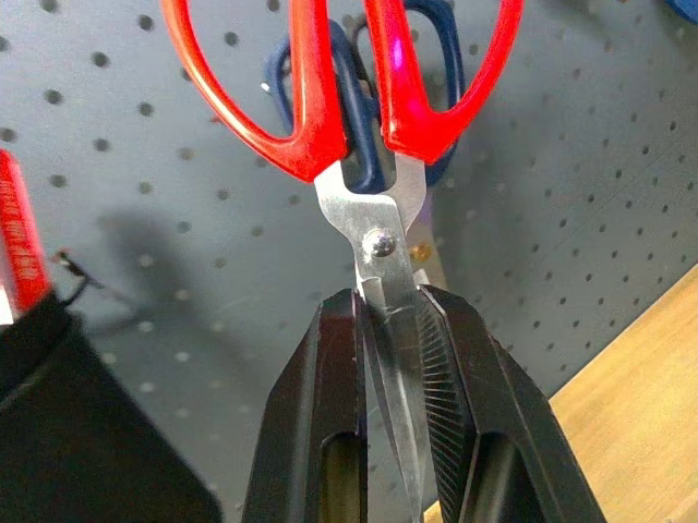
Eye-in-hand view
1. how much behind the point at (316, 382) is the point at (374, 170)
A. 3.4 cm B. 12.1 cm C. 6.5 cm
A
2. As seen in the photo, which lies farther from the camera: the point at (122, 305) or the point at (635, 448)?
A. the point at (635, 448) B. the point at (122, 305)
A
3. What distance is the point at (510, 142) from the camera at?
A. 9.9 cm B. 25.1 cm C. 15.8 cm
B
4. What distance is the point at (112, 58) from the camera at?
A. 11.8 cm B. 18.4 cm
B
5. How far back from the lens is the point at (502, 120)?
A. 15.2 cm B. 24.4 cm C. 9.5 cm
B
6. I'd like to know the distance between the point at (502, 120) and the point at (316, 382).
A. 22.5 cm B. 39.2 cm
A
